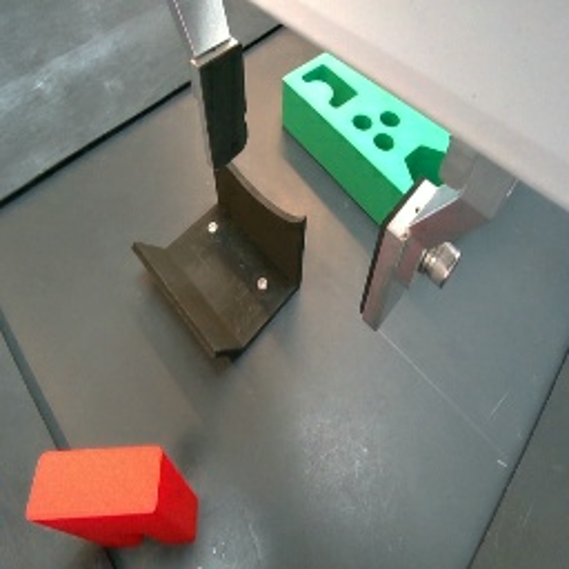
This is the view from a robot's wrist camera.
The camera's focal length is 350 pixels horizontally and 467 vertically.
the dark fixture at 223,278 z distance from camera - 340 mm.
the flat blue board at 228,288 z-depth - No flat blue board in view.
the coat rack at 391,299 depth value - No coat rack in view.
